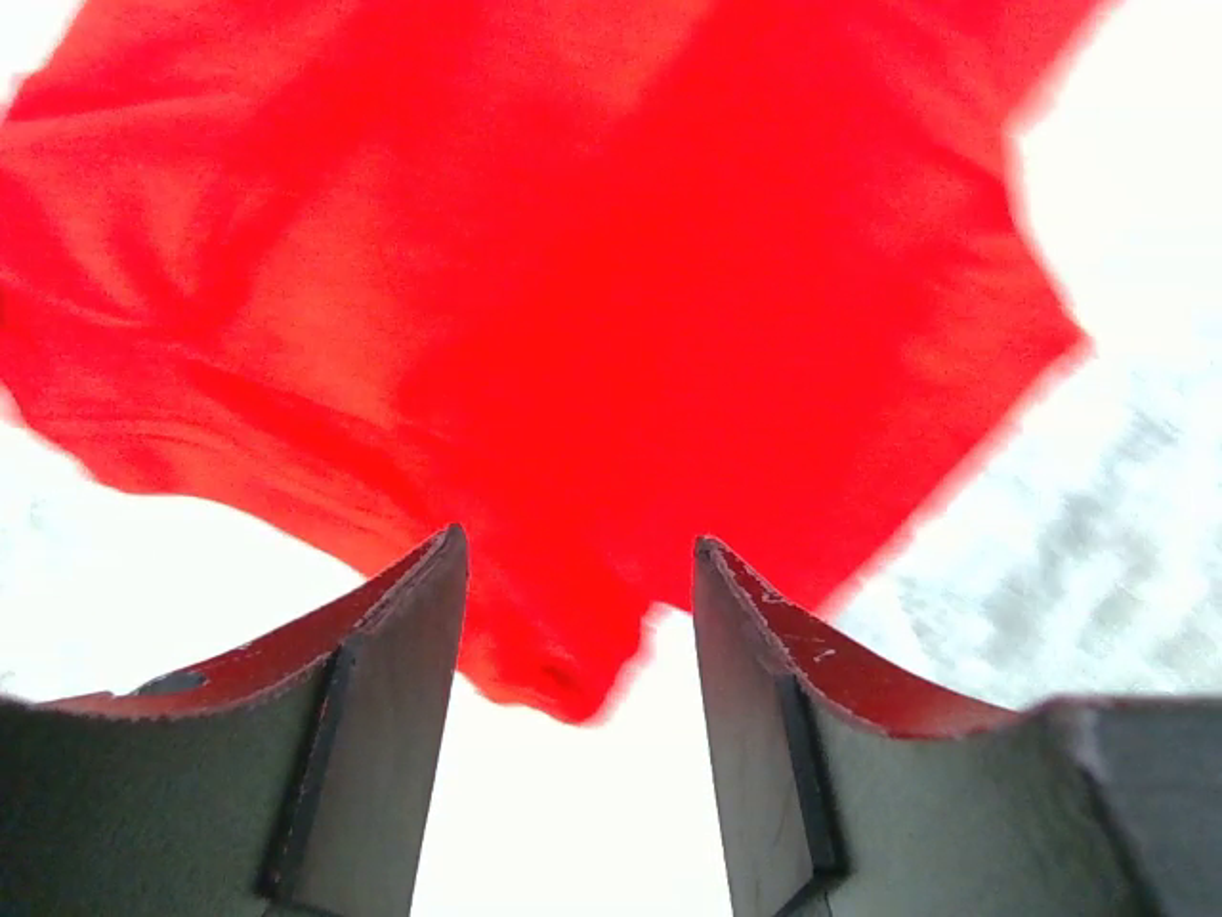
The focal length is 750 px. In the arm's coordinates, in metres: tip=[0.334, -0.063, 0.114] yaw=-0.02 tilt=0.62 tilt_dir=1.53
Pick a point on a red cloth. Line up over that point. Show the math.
Red cloth: at (587, 281)
Spot straight below the gripper: (588, 436)
Gap right in the image ~ -0.001 m
Gap up in the image ~ 0.050 m
Image right, in the arm's axes = (cos(yaw), sin(yaw)) = (cos(-0.02), sin(-0.02)) = (1.000, -0.020)
Image up, in the arm's axes = (-sin(yaw), cos(yaw)) = (0.020, 1.000)
Move = gap right * image right + gap up * image up = -0.001 * (1.000, -0.020) + 0.050 * (0.020, 1.000) = (0.000, 0.050) m
New position = tip + move = (0.334, -0.063) + (0.000, 0.050) = (0.334, -0.013) m
Distance to move = sqrt(0.000**2 + 0.050**2) = 0.050 m
Already lined up (within 0.02 m)? 0.050 >= 0.02, so no
